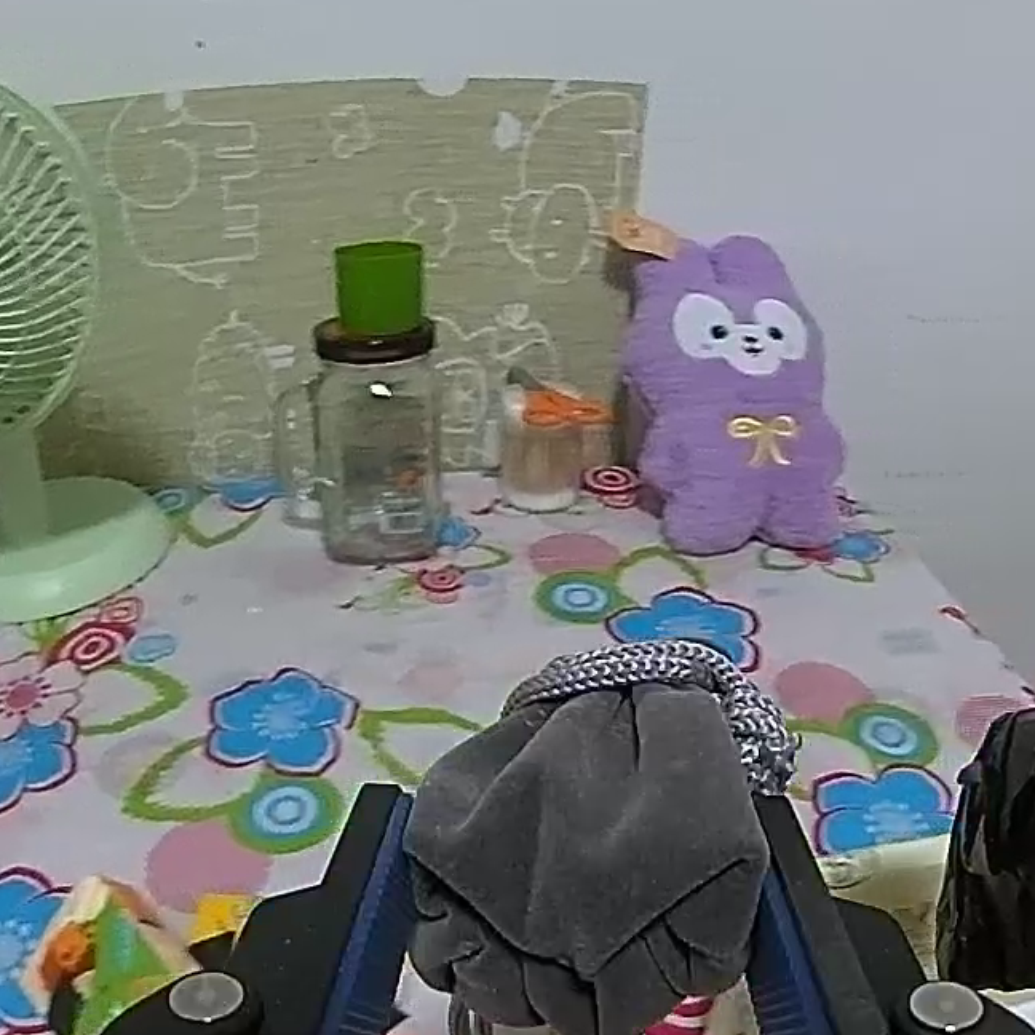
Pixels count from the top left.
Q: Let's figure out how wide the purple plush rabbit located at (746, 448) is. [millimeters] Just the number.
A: 115
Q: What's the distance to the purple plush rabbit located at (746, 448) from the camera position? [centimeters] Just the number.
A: 59.0
